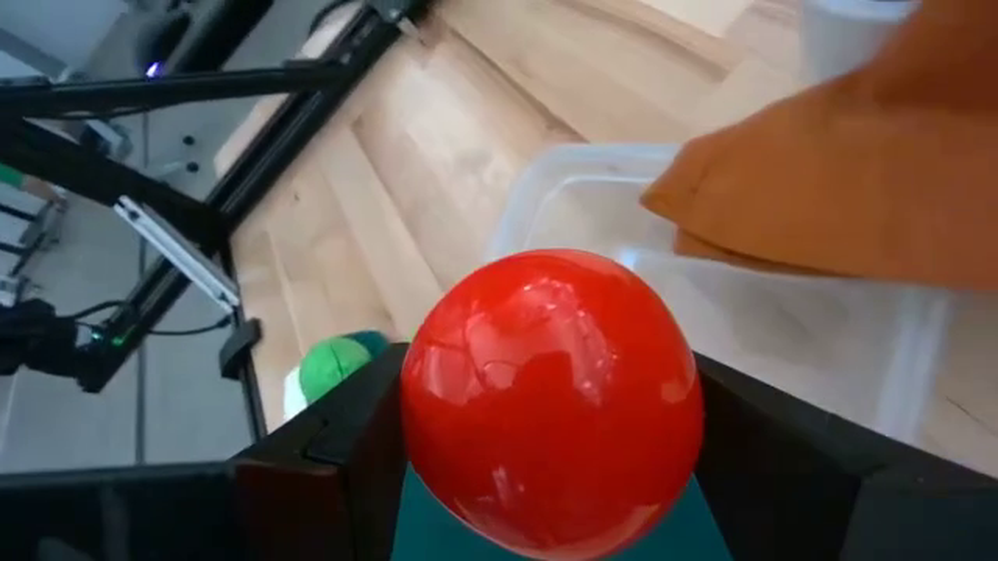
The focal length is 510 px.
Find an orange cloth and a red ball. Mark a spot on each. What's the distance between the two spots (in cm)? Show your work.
Orange cloth: at (850, 172), depth: about 16.0 cm
Red ball: at (546, 398), depth: about 7.7 cm
Difference in the image plane: about 11.8 cm
Depth difference = 16.0 - 7.7 = 8.3 cm
Distance = sqrt(difference in the image plane^2 + depth difference^2) = sqrt(11.8^2 + 8.3^2) = 14.4 cm
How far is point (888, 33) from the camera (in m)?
0.174
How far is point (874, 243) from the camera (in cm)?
14.6
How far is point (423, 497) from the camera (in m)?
0.216
